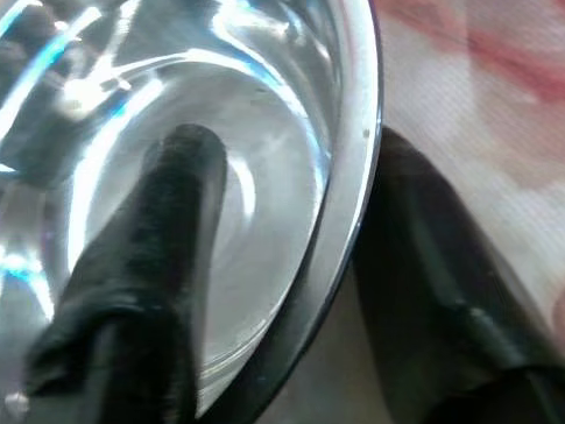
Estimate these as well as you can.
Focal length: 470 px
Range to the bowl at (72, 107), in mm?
around 159 millimetres
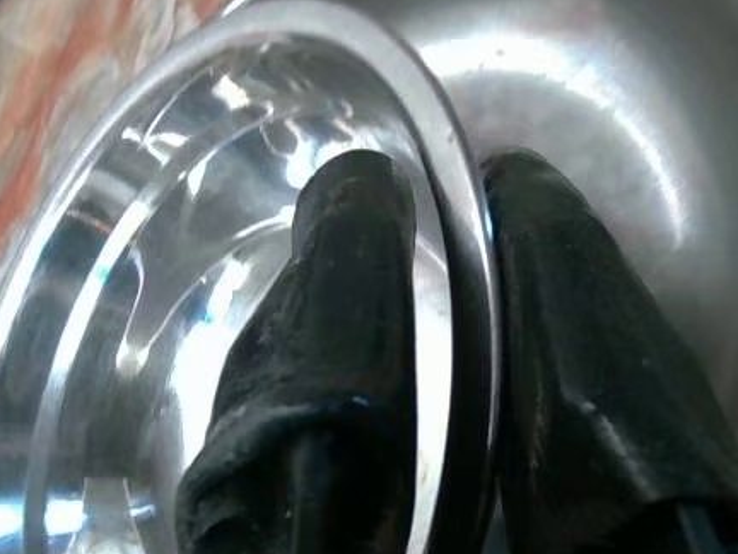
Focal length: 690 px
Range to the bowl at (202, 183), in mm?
around 167 millimetres
